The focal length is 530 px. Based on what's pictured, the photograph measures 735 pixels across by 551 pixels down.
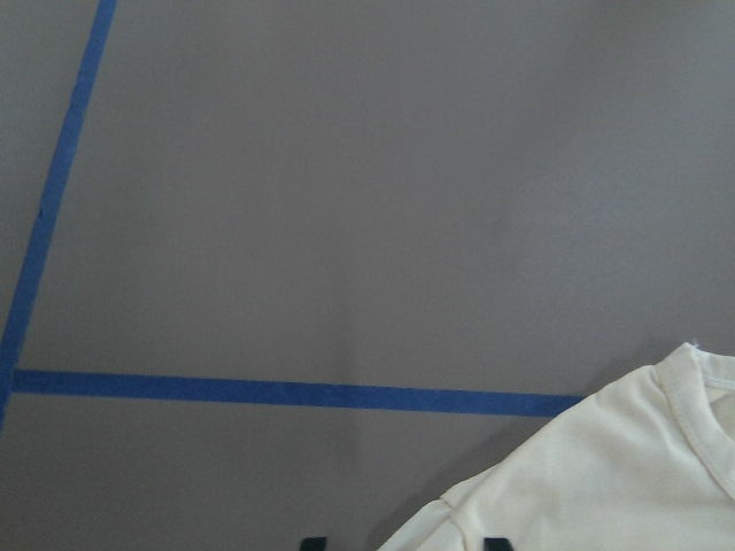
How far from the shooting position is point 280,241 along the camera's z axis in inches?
11.13

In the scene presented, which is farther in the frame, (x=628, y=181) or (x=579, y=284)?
(x=628, y=181)

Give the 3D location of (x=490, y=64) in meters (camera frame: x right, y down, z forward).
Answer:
(0.078, -0.135, 0.338)

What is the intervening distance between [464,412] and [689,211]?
0.591ft

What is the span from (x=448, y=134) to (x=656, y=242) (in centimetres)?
13.2

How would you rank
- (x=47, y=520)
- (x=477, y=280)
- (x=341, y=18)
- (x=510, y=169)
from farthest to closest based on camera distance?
(x=341, y=18), (x=510, y=169), (x=477, y=280), (x=47, y=520)

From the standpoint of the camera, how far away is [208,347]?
0.260 metres

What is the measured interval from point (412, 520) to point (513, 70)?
0.269 metres

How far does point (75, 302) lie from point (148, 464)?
0.089 metres

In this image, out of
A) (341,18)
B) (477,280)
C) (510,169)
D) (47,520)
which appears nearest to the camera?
(47,520)

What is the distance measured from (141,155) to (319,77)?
114 millimetres

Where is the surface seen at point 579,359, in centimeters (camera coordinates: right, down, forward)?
(10.8, 4.1, 27.3)

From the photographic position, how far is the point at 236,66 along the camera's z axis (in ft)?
1.063

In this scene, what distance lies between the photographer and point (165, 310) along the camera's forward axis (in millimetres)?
265

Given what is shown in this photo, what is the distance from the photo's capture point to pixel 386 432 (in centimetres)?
25.2

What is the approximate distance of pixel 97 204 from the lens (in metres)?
0.284

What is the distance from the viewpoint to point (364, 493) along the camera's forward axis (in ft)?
0.793

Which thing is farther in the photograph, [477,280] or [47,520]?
[477,280]

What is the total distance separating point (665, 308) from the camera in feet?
0.937

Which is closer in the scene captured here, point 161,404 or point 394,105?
point 161,404

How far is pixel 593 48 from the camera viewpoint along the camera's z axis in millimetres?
349

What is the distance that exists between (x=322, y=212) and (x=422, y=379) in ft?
0.340

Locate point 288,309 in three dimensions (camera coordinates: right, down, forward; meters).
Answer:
(-0.040, 0.015, 0.270)
